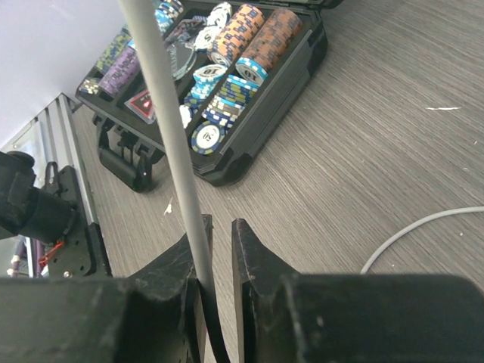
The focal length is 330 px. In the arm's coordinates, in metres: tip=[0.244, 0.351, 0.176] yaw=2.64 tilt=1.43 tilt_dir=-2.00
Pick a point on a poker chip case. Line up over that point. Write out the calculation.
Poker chip case: pixel (220, 165)
Going straight down, the gripper lands at: (307, 296)
Error right in the image ≈ -0.057 m
Error up in the image ≈ 0.118 m
Image right, in the arm's axes = (cos(yaw), sin(yaw)) = (cos(2.64), sin(2.64)) = (-0.877, 0.481)
Image up, in the arm's axes = (-sin(yaw), cos(yaw)) = (-0.481, -0.877)
Move = error right × image right + error up × image up = -0.057 × (-0.877, 0.481) + 0.118 × (-0.481, -0.877) = (-0.007, -0.131) m
New position = tip + move = (0.244, 0.351) + (-0.007, -0.131) = (0.237, 0.220) m
Length of the move = √((-0.007)² + (-0.131)²) = 0.131 m
Lined up before the move (within 0.02 m)? 0.131 ≥ 0.02, so no
